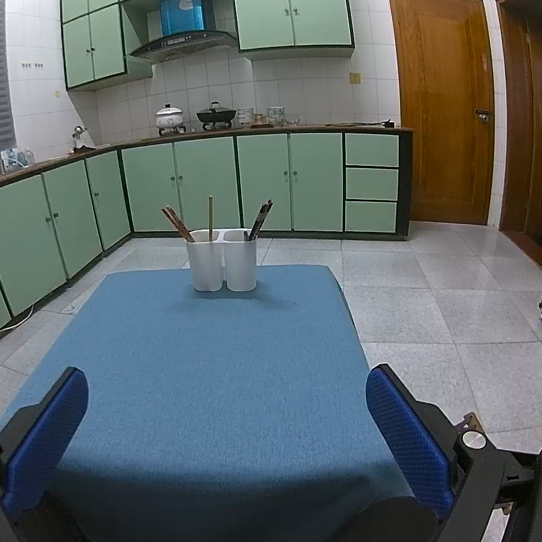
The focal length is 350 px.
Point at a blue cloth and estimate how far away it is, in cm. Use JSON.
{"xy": [228, 438], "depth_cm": 41.4}
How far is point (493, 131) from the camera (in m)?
2.118
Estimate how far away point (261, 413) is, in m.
0.449
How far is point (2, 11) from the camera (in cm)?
163.5
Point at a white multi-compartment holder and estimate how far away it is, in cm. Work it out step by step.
Position in the image: (228, 258)
Edges: (189, 260), (256, 260)
Size in pixels = 256 − 189 = 67 px
Actual size ≈ 14.6 cm
Depth = focal length × actual size ÷ size in pixels = 350 × 14.6 ÷ 67 = 76.3 cm
